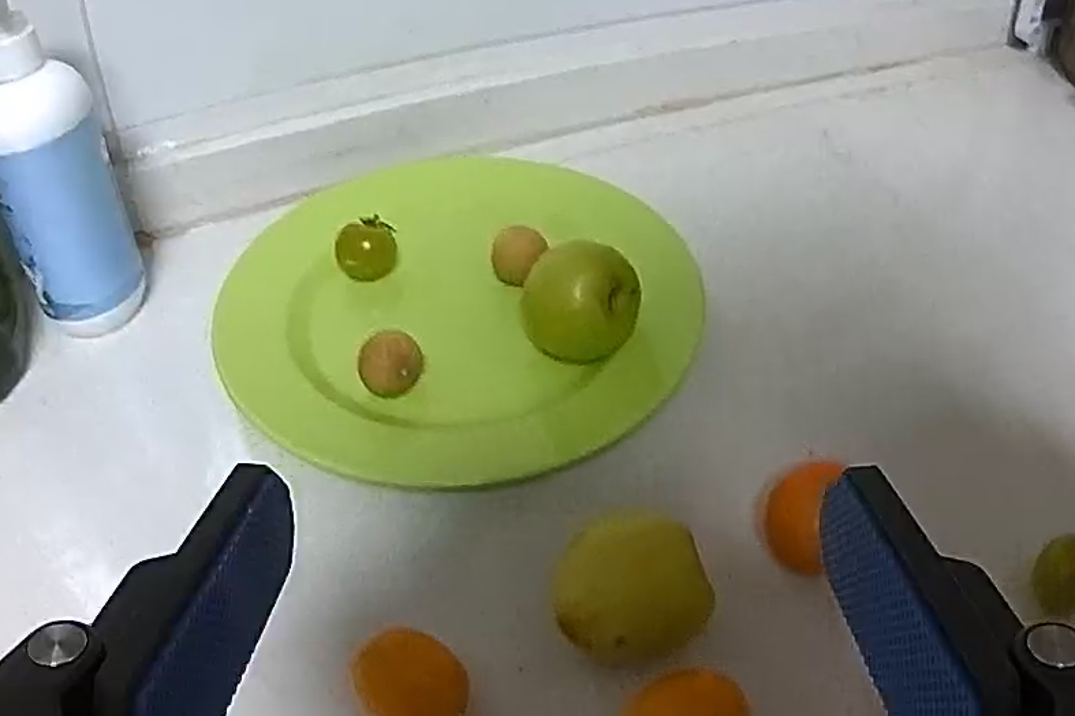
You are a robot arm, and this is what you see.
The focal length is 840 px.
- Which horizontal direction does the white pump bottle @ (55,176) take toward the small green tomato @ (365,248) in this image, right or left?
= right
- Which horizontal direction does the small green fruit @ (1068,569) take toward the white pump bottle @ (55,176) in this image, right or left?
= left
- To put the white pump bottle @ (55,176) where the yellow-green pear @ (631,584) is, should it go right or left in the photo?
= right
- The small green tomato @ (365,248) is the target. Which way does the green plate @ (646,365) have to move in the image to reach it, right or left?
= left
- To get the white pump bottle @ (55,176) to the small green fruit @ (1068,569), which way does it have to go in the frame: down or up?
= down
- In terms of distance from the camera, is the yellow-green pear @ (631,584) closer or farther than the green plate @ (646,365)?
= closer
